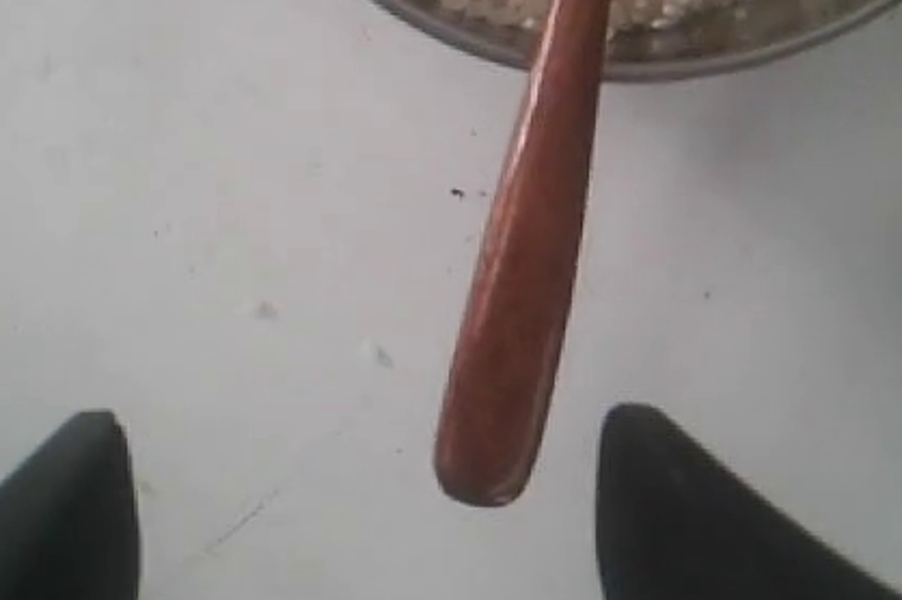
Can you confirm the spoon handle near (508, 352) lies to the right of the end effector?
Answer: Yes
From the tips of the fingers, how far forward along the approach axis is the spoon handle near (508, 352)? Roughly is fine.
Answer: I'd say 0.04 meters.
